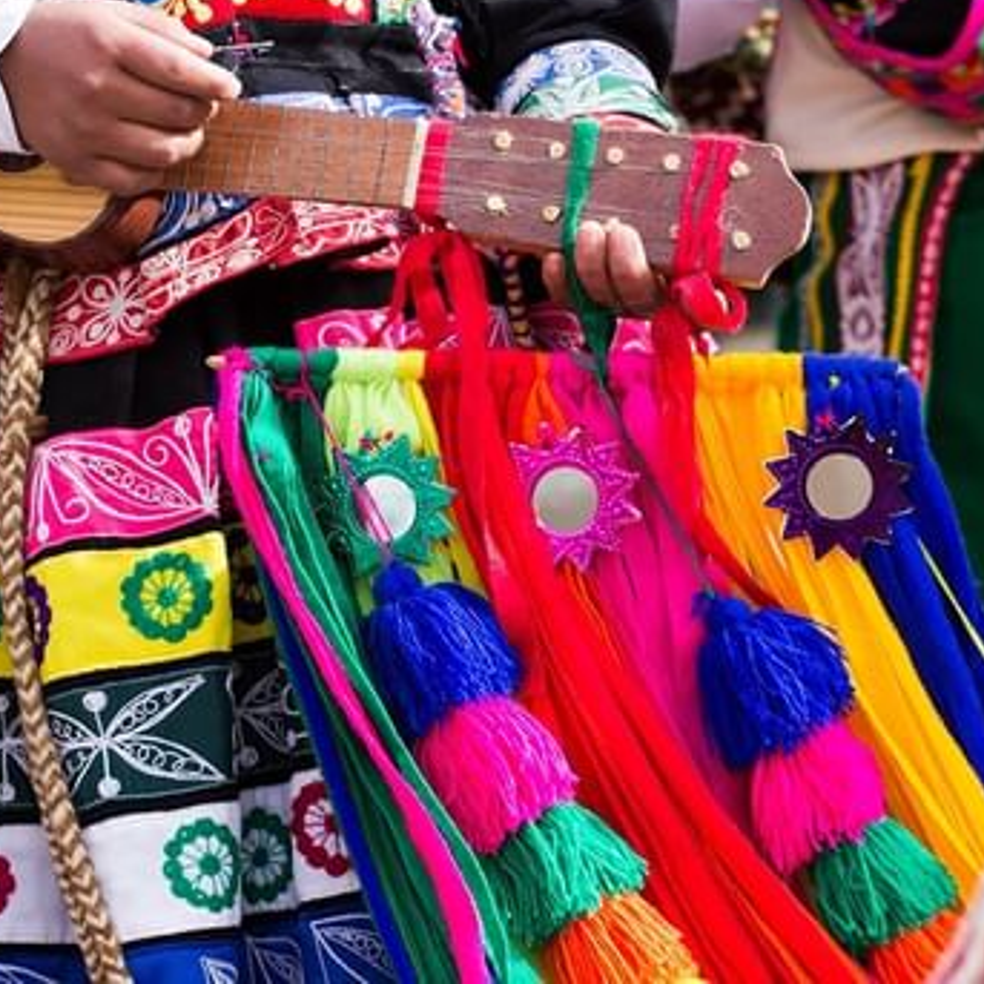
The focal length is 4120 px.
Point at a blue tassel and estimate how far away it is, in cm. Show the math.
Pixel: (434, 649)
Endpoints: (380, 572), (471, 698)
Size in pixels = sqrt((471 - 380)**2 + (698 - 572)**2) = 155 px
Real size ~ 9.0 cm
Distance from the camera = focal length * real size / size in pixels = 4120 * 9.0 / 155 = 239.2 cm
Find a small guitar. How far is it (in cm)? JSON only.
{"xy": [296, 162], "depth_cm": 247.0}
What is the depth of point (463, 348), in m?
2.454
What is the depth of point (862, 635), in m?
2.435
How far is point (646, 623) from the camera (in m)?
2.442
